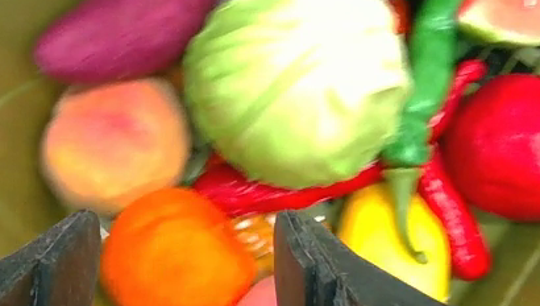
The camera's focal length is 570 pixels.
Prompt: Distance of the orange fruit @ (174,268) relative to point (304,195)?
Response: 9 cm

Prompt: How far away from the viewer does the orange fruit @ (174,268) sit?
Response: 24 cm

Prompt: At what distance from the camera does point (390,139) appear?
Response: 27 cm

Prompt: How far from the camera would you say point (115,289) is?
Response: 24 cm

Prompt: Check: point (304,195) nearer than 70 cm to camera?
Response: yes

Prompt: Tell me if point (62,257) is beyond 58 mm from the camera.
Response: yes

